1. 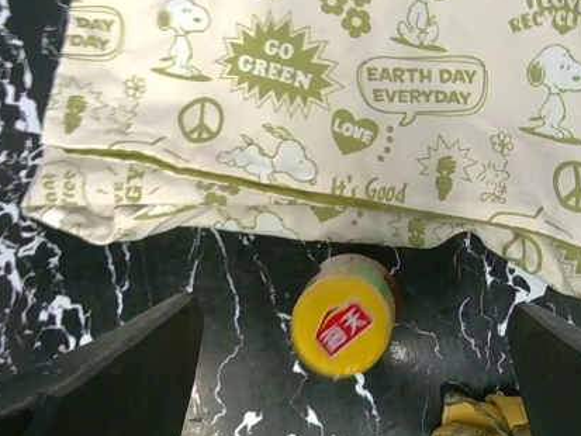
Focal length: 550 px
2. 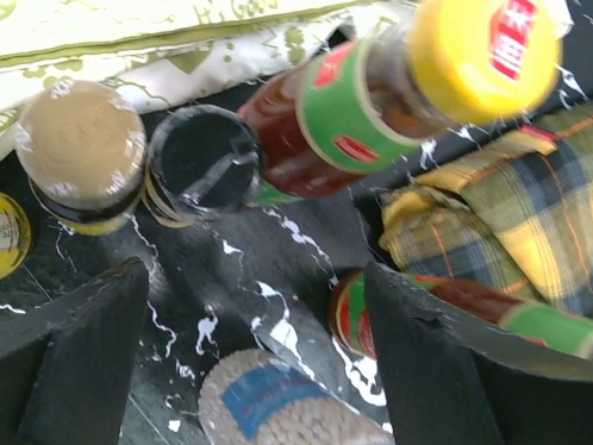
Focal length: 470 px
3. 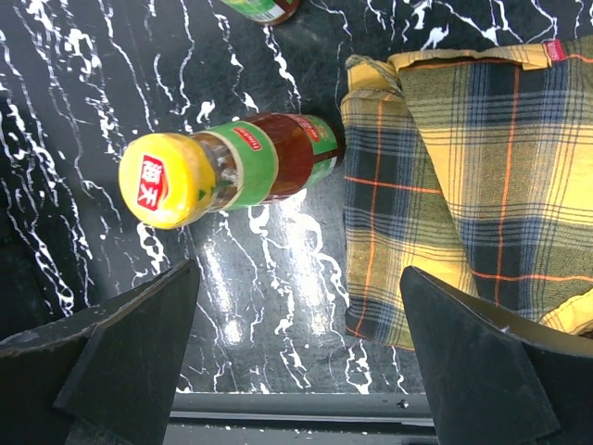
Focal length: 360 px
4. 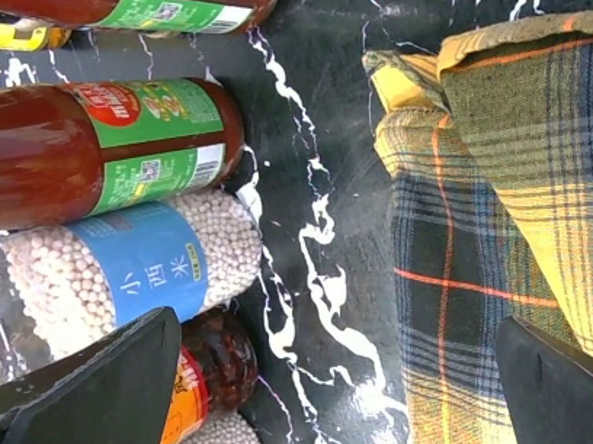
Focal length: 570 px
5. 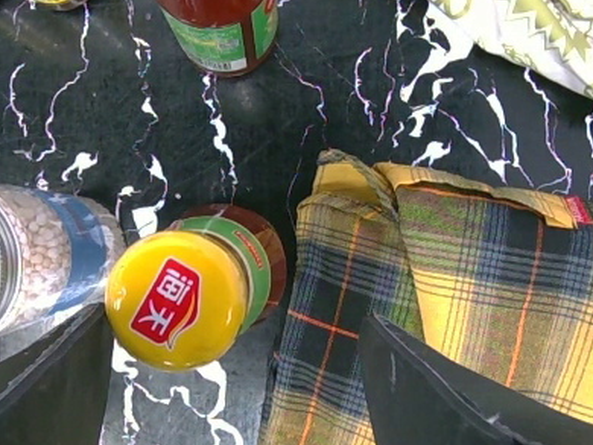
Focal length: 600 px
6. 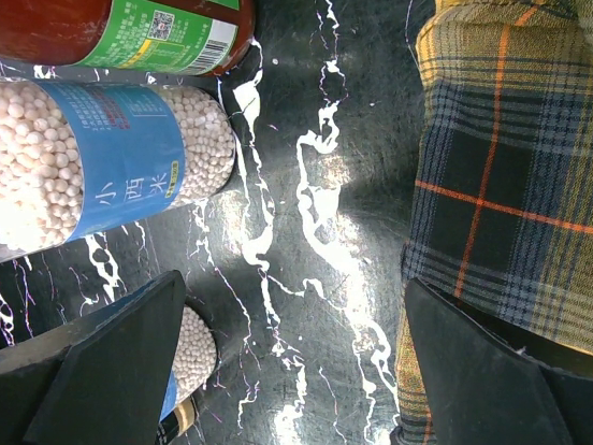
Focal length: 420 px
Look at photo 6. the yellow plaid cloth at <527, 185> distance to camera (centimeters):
13.8
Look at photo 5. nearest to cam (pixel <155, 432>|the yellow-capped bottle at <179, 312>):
yellow-capped bottle at <179, 312>
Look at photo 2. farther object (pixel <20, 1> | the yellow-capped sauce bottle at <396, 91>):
pixel <20, 1>
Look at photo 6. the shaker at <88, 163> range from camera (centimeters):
13.8
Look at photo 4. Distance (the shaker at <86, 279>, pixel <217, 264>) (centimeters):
6.5
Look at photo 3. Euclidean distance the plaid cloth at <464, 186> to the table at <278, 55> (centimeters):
17.3
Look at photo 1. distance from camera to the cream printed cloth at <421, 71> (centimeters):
32.7
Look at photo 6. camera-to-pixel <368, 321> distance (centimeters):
20.5
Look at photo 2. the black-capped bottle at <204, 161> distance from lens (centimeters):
15.7
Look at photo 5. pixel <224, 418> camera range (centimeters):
32.2
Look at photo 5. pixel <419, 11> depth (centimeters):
32.5
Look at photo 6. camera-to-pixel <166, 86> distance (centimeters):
19.4
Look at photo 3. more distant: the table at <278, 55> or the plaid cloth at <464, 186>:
table
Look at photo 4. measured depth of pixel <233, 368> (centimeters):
29.2
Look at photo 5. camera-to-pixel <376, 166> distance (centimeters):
30.9
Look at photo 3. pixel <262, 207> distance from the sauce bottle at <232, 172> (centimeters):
18.3
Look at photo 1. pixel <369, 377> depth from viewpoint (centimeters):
35.9
